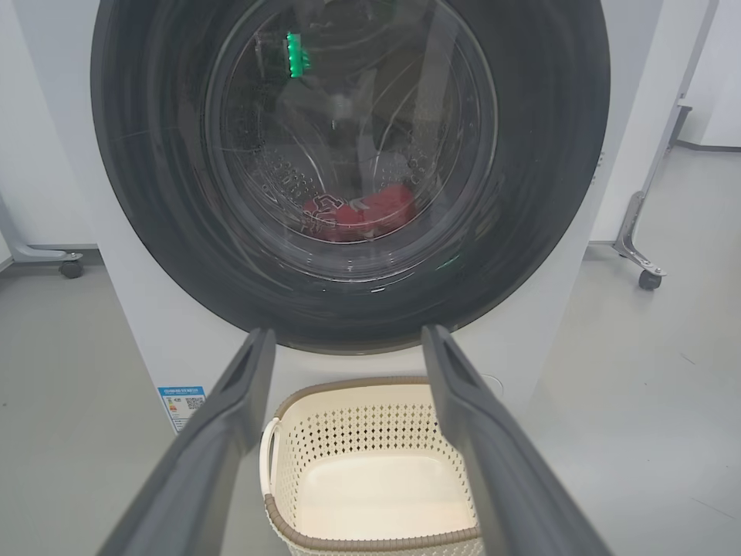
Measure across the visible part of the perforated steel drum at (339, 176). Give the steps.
True size ≈ 44.4 cm
Edges: (109, 176), (589, 176)
Size in the image = 589 − 109 = 480 px
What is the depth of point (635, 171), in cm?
98.7
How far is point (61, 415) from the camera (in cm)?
65.3
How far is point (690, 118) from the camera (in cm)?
241.7
